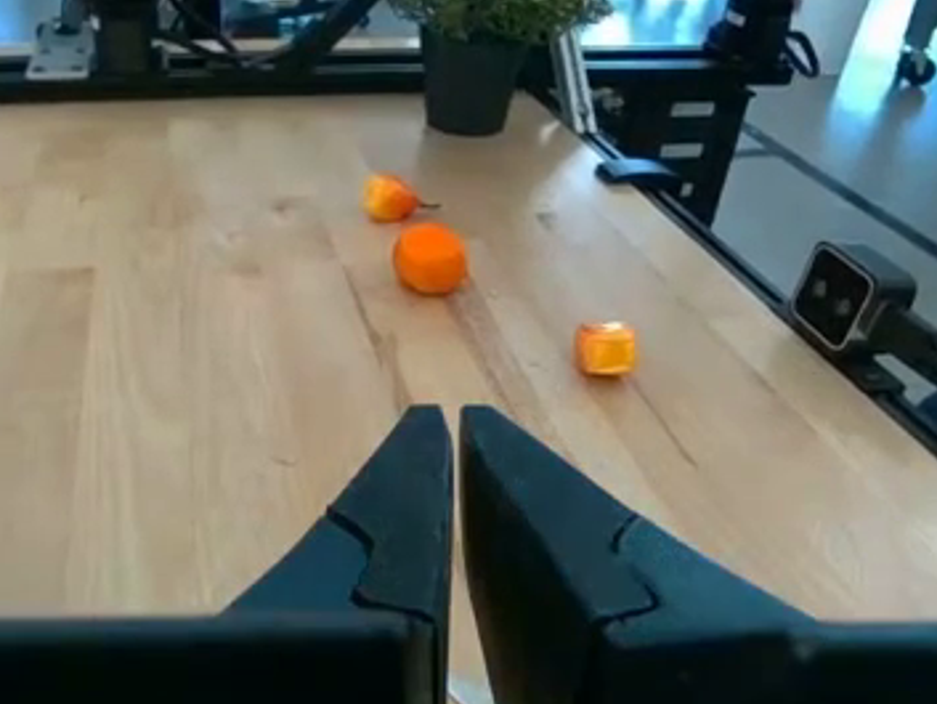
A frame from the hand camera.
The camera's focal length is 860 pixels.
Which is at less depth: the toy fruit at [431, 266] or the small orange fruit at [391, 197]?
toy fruit
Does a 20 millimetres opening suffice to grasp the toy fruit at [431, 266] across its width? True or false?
False.
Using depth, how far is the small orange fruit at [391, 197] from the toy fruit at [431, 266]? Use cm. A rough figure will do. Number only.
9
